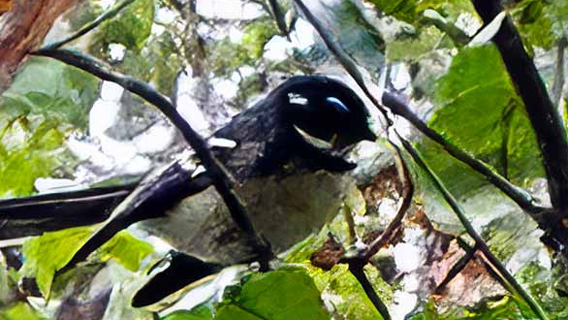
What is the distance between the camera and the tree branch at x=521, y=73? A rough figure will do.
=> That's 36 centimetres.
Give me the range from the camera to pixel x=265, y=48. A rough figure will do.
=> 38 centimetres from the camera.
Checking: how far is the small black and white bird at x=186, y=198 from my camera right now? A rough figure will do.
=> Looks like 37 centimetres.
